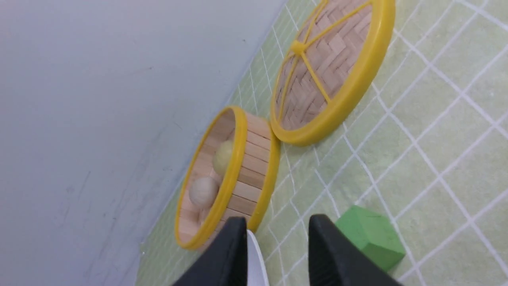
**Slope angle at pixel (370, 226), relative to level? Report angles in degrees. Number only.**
89

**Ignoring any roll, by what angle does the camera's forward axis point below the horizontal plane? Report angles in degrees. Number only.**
21

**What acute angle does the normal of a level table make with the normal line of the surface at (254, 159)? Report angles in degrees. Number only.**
89

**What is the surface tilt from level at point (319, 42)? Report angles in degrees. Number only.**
12

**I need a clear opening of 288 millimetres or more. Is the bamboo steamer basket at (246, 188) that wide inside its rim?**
no

